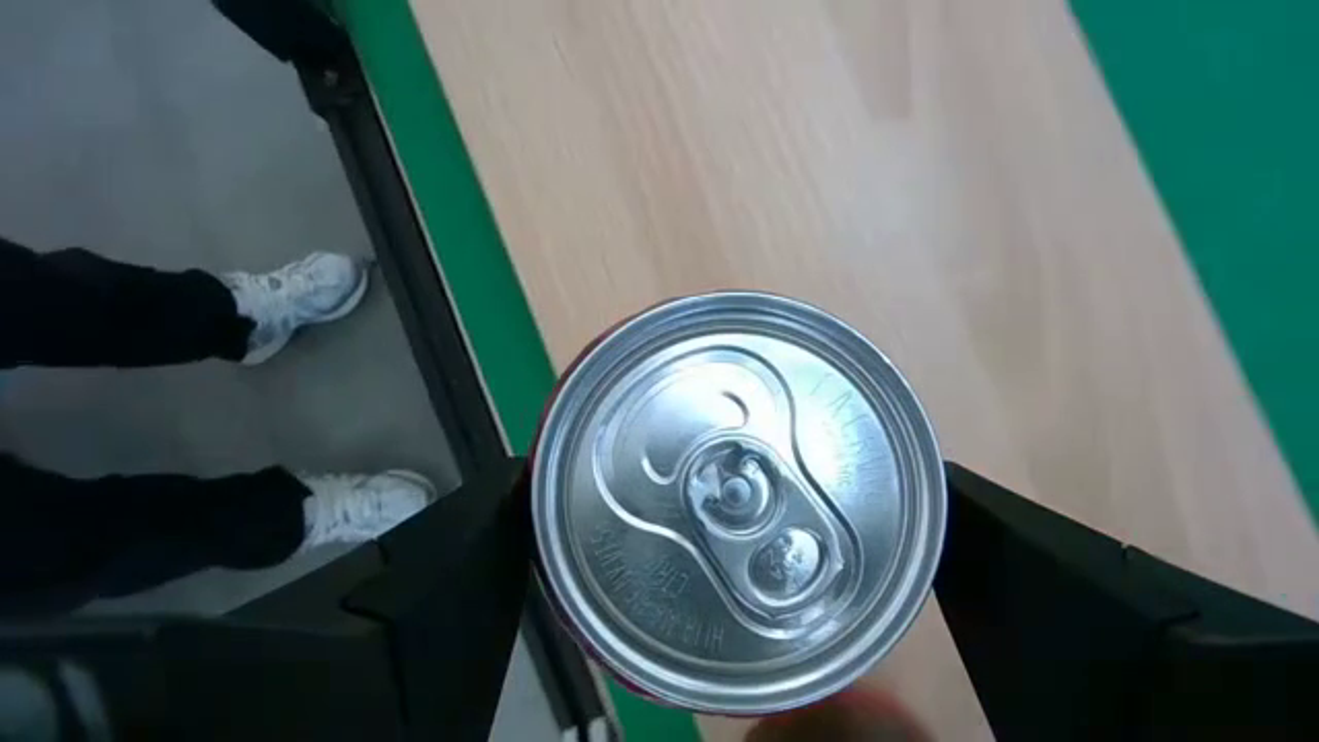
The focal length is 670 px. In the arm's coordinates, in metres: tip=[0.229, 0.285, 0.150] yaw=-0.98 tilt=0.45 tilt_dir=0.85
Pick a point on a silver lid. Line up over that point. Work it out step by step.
Silver lid: pixel (736, 495)
Going straight down, the gripper lands at: (727, 488)
Error right in the image ≈ 0.002 m
Error up in the image ≈ 0.001 m
Image right, in the arm's axes = (cos(yaw), sin(yaw)) = (cos(-0.98), sin(-0.98)) = (0.557, -0.830)
Image up, in the arm's axes = (-sin(yaw), cos(yaw)) = (0.830, 0.557)
Move = error right × image right + error up × image up = 0.002 × (0.557, -0.830) + 0.001 × (0.830, 0.557) = (0.002, -0.001) m
New position = tip + move = (0.229, 0.285) + (0.002, -0.001) = (0.231, 0.284) m
Distance to move = √(0.002² + (-0.001)²) = 0.002 m
Lined up to begin with (within 0.02 m)? 0.002 < 0.02, so yes
